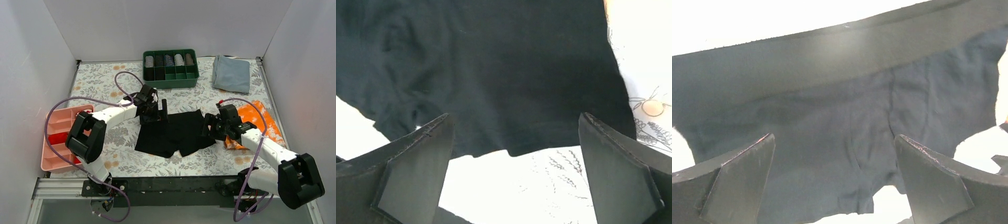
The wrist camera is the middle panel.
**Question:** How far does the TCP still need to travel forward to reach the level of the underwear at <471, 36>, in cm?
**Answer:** 7.9 cm from the fingertips.

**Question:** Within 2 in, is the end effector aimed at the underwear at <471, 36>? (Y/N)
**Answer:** Y

